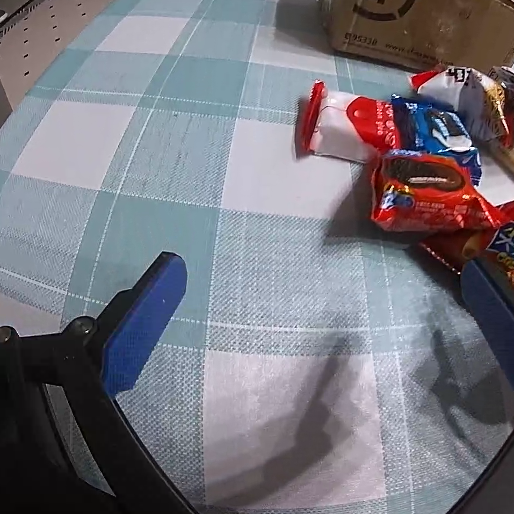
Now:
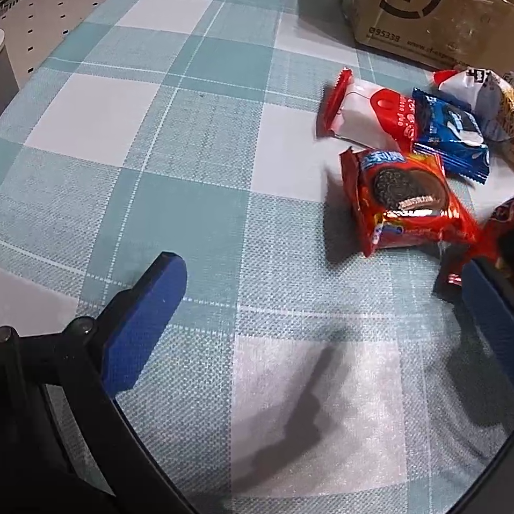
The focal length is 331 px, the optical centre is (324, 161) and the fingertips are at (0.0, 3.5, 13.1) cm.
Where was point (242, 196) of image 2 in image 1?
[212, 214]
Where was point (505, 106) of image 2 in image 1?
[489, 104]
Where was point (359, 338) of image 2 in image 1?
[332, 351]
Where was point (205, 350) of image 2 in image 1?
[177, 364]
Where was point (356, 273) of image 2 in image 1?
[328, 286]
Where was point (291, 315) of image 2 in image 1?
[260, 330]
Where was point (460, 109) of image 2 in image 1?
[442, 111]
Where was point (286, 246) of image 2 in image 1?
[255, 262]
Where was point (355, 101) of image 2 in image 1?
[331, 115]
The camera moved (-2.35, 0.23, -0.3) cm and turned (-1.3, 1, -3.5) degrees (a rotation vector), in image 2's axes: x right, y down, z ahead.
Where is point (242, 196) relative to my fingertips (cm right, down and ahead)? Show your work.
In image 1: (212, 214)
Lens distortion: too large to triangulate
Depth ≈ 19.4 cm
Right of the camera = (x − centre x) × depth / focal length = (242 − 324) × 19.4 / 331 = -4.8 cm
Down from the camera = (y − centre y) × depth / focal length = (196 − 161) × 19.4 / 331 = 2.1 cm
From the fingertips = (right, down, depth) − fingertips = (-4.8, 2.1, 19.4) − (0.0, 3.5, 13.1) = (-4.8, -1.4, 6.3) cm
Would the fingertips close on that exact spot? no
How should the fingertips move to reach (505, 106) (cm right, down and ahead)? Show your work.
In image 1: (489, 104)
Lens distortion: too large to triangulate
Depth ≈ 27.3 cm
Right of the camera ≈ 16.9 cm
Down from the camera ≈ -5.1 cm
From the fingertips = (right, down, depth) − fingertips = (16.9, -5.1, 27.3) − (0.0, 3.5, 13.1) = (16.9, -8.6, 14.2) cm
Would the fingertips close on that exact spot? no
